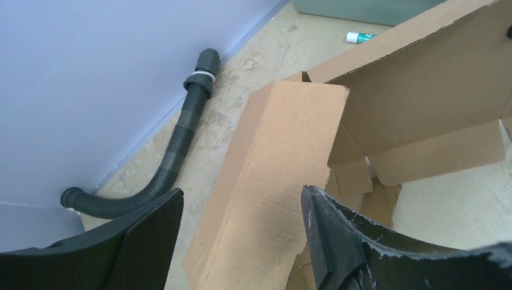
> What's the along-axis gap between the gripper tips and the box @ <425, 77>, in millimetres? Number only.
148
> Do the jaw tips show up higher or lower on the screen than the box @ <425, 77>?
lower
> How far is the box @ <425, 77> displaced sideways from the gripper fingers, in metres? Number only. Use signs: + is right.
0.18
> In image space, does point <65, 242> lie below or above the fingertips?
below
